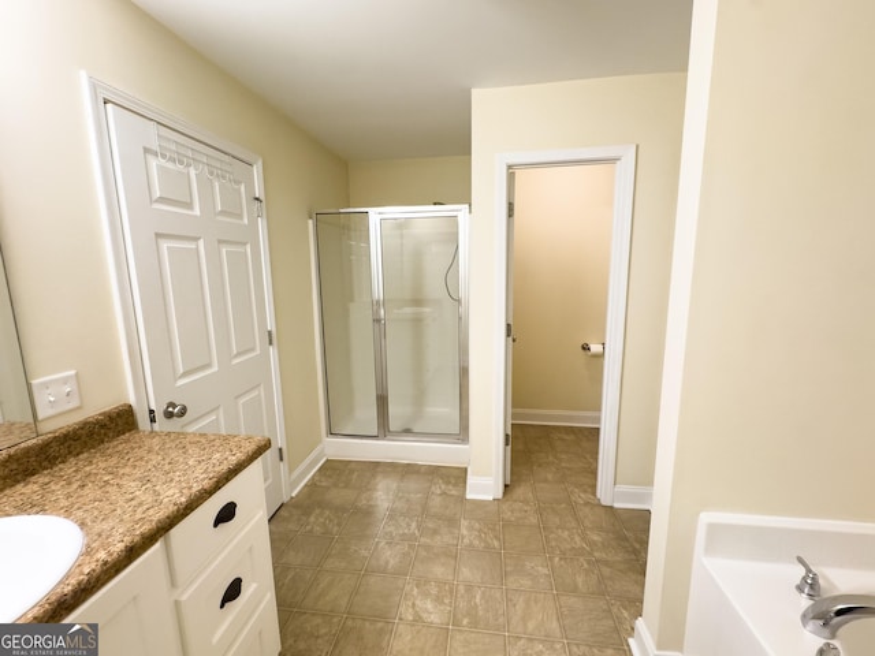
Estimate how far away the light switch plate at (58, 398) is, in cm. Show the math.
Endpoints: (33, 401), (79, 389)
True size ≈ 13.8 cm
Size in the image = √((79 - 33)² + (401 - 389)²) = 48 px
Focal length ≈ 350 px
Depth = focal length · true size / size in the image = 350 · 13.8 / 48 = 100.6 cm
